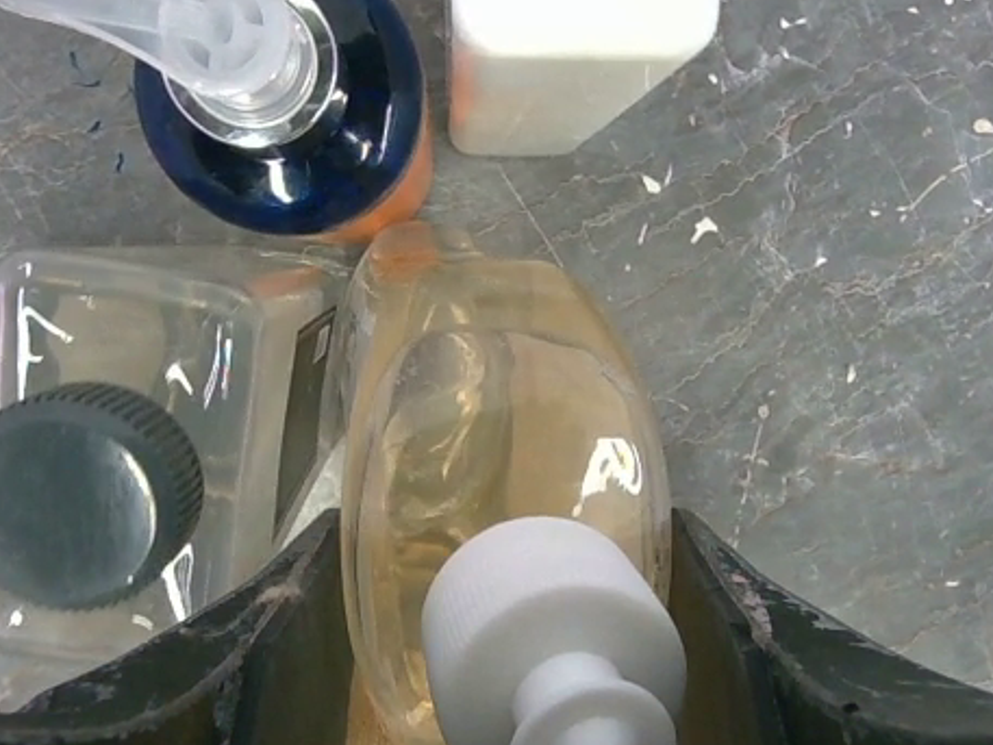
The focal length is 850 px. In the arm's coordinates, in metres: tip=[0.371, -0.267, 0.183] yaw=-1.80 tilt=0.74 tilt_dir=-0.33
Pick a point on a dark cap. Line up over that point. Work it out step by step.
Dark cap: at (74, 494)
Going straight down, the gripper lands at: (512, 524)
Error right in the image: about -0.066 m
Error up in the image: about 0.011 m
Image right, in the arm's axes = (cos(yaw), sin(yaw)) = (cos(-1.80), sin(-1.80)) = (-0.227, -0.974)
Image up, in the arm's axes = (-sin(yaw), cos(yaw)) = (0.974, -0.227)
Move = error right * image right + error up * image up = -0.066 * (-0.227, -0.974) + 0.011 * (0.974, -0.227) = (0.026, 0.062) m
Target = tip + move = (0.371, -0.267) + (0.026, 0.062) = (0.397, -0.205) m
Distance to move = sqrt(0.026^2 + 0.062^2) = 0.067 m
Lined up before the move (within 0.02 m)? 0.067 >= 0.02, so no
